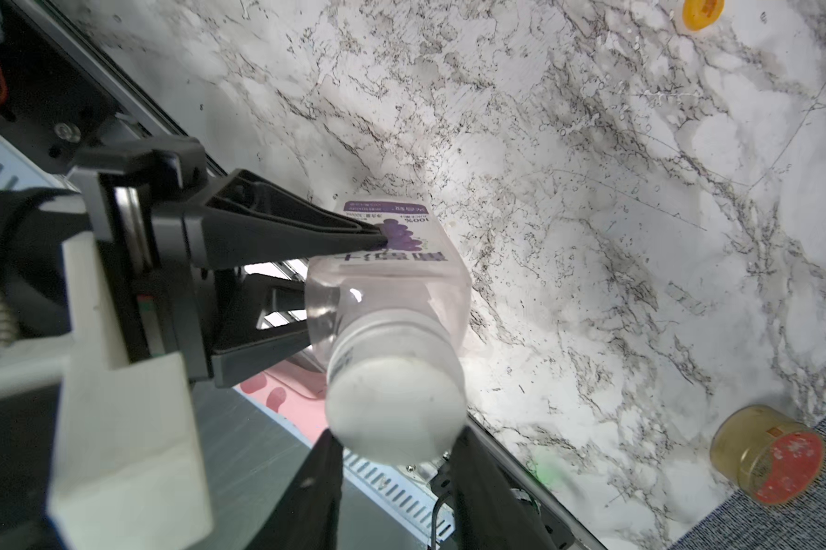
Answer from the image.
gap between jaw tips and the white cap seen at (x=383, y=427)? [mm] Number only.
18
